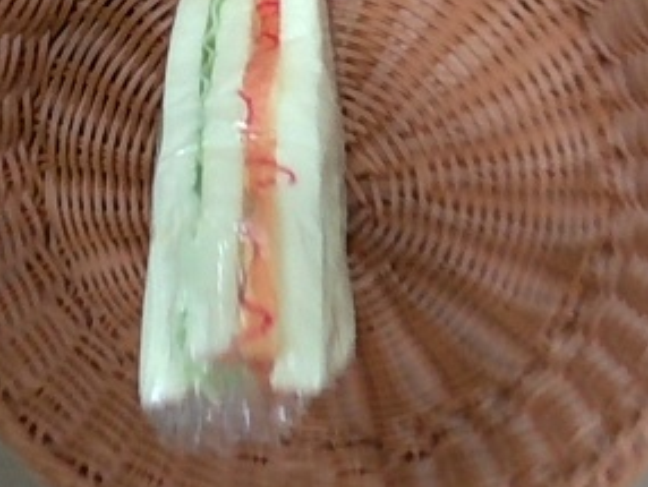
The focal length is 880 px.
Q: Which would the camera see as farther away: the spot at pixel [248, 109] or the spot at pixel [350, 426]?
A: spot at pixel [350, 426]
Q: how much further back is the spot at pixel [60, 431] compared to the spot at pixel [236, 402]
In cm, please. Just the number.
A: 9.7
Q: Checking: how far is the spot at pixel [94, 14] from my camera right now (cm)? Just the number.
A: 31.6
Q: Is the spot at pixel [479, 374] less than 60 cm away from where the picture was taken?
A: Yes
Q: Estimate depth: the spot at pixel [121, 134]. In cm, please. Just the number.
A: 33.1
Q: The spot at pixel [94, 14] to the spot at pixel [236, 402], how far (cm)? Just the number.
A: 16.0
